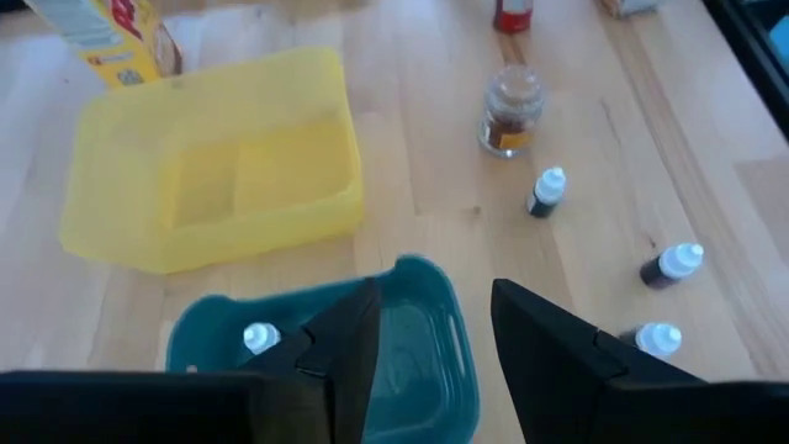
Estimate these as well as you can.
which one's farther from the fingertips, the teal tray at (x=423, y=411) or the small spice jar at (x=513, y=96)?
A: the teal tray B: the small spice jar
B
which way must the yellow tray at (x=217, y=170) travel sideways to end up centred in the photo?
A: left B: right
B
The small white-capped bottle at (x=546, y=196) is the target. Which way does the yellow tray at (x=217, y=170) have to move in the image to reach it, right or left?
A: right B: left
A
